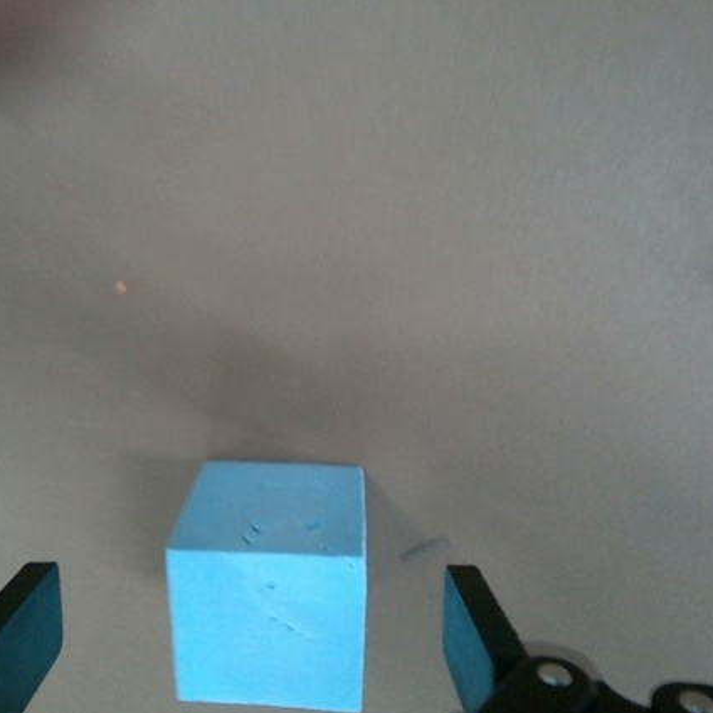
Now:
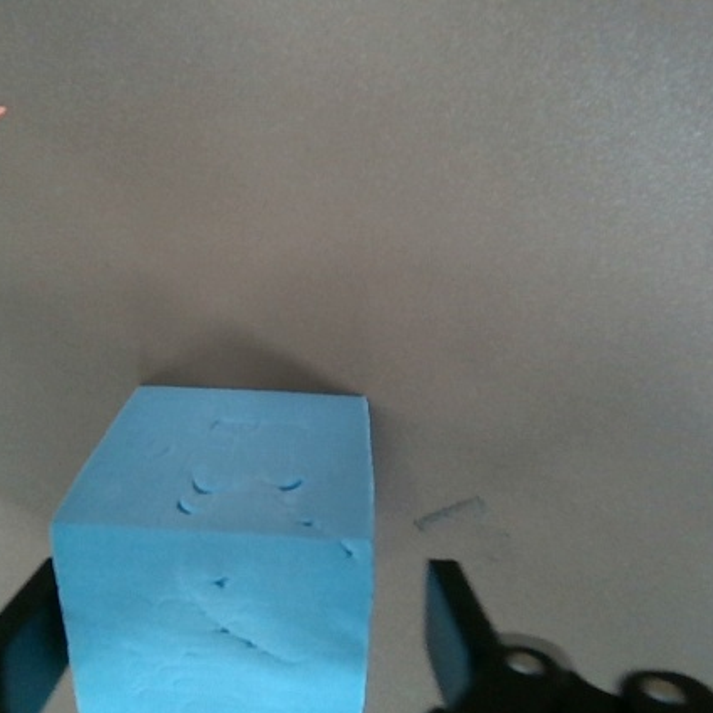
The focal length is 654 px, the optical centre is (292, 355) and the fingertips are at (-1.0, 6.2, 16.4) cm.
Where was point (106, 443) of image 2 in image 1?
[192, 502]
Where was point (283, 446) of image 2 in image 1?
[307, 500]
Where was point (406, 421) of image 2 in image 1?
[389, 483]
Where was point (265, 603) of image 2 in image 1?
[299, 600]
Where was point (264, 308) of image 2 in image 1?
[291, 409]
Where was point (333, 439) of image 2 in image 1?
[340, 495]
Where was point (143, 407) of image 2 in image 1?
[213, 476]
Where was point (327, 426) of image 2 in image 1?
[335, 486]
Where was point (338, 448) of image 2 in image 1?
[343, 500]
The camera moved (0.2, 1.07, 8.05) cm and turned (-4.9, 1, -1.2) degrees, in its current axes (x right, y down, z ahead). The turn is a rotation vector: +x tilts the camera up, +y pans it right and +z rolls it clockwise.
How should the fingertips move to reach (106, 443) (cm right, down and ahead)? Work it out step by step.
In image 1: (192, 502)
Lens distortion: small
Corrected for the turn = (192, 502) rotated by (4.9, -1, 1.2) degrees = (179, 442)
Shift in x = 179 - 106 = 73 px
Pixels from centre = 179 - 292 = -113 px
Depth = (focal length * move right - pixels from centre * move ahead) / shift = (654 * 0.2 - (-113) * 8.05) / 73 = (130.8 - (-909.65)) / 73 = 1040.45 / 73 = 14.3 cm
Right of the camera = (x - centre x) * depth / focal length = (106 - 292) * 14.3 / 654 = -4.1 cm
Down from the camera = (y - centre y) * depth / focal length = (443 - 355) * 14.3 / 654 = 1.9 cm
From the fingertips = (right, down, depth) - fingertips = (-4.1, 1.9, 14.3) - (-1.0, 6.2, 16.4) = (-3.1, -4.3, -2.1) cm
Between the fingers? no
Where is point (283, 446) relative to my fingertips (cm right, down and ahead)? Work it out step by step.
In image 1: (307, 500)
Lens distortion: small, but the parallax is too slight for a reliable depth
Depth: about 14.5 cm
Right of the camera = (x - centre x) * depth / focal length = (283 - 292) * 14.5 / 654 = -0.2 cm
Down from the camera = (y - centre y) * depth / focal length = (446 - 355) * 14.5 / 654 = 2.0 cm
From the fingertips = (right, down, depth) - fingertips = (-0.2, 2.0, 14.5) - (-1.0, 6.2, 16.4) = (0.8, -4.2, -1.9) cm
Between the fingers? no
